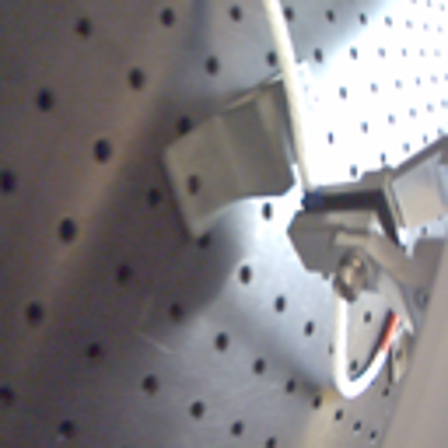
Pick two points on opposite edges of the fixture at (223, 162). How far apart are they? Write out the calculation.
Actual size ~ 4.5 cm
Opposite edges: (174, 187), (286, 131)
Size in pixels = sqrt((286 - 174)**2 + (187 - 131)**2) = 125 px
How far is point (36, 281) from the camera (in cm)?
11.2
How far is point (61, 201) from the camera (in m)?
0.12
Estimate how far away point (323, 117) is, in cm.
18.8
